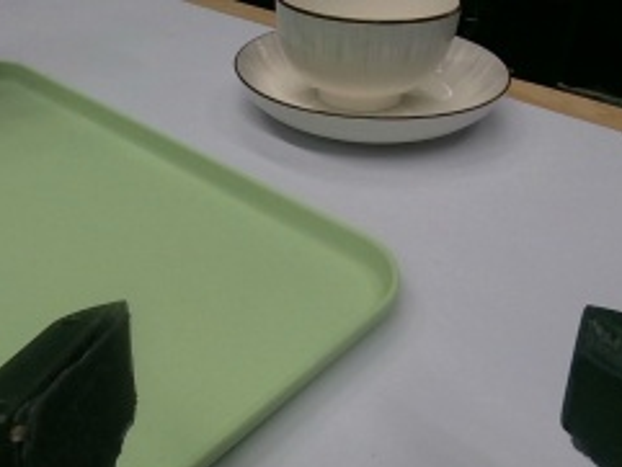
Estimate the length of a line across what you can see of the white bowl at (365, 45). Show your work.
Actual size: about 9.2 cm
Opposite edges: (287, 55), (442, 55)
Size in pixels = 442 - 287 = 155 px
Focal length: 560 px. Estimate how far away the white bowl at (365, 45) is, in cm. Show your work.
Depth = focal length * actual size / size in pixels = 560 * 9.2 / 155 = 33.2 cm
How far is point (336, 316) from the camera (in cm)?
23.4
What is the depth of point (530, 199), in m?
0.308
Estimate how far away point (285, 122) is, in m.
0.341
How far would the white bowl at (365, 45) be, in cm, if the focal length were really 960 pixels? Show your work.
Depth = focal length * actual size / size in pixels = 960 * 9.2 / 155 = 57.0 cm
